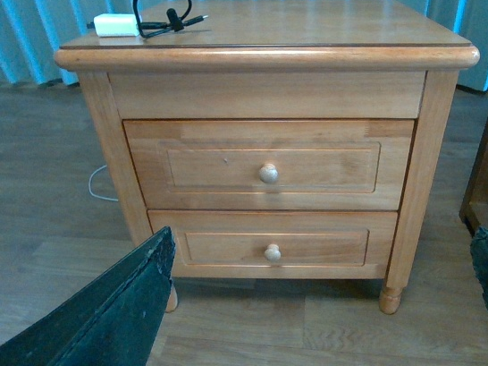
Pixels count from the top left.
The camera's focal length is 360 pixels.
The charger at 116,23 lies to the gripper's left.
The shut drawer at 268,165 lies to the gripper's left.
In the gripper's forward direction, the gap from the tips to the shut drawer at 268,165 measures 33 cm.
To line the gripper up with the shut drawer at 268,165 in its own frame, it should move 3 cm left and 18 cm down.
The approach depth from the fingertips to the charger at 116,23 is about 37 cm.
